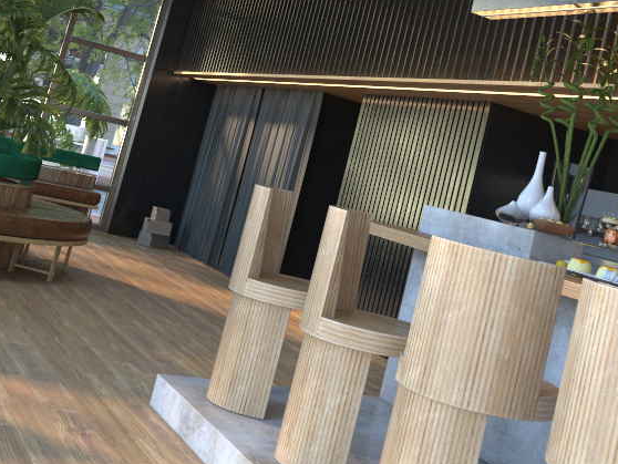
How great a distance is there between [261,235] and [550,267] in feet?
5.80

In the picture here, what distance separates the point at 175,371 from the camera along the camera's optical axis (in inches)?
228

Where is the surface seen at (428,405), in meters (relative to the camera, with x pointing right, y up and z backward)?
(0.37, -0.53, -3.13)

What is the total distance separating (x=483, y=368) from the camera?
9.97 feet

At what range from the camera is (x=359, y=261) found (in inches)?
165

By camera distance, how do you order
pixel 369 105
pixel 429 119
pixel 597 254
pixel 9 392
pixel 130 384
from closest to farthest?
pixel 597 254, pixel 9 392, pixel 130 384, pixel 429 119, pixel 369 105

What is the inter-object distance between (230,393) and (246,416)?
0.40 ft

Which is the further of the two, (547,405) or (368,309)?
(368,309)

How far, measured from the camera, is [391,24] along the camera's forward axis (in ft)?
24.7

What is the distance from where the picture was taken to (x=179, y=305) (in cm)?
813

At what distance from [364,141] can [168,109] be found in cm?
433

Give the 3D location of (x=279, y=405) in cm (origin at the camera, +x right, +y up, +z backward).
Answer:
(-12, -79, -484)

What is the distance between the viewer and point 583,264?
165 inches

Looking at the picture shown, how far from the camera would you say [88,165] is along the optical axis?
12.1 meters

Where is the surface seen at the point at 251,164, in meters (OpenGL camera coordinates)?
(-0.60, 0.73, -10.75)

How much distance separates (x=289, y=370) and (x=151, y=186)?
635 centimetres

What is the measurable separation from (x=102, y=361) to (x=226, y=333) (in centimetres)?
128

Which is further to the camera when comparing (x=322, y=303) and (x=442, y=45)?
(x=442, y=45)

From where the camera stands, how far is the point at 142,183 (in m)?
12.4

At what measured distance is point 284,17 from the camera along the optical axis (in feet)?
31.3

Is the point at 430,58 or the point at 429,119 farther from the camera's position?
the point at 429,119

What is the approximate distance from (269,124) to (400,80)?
358cm

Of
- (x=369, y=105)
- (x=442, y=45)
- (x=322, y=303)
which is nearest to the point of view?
(x=322, y=303)
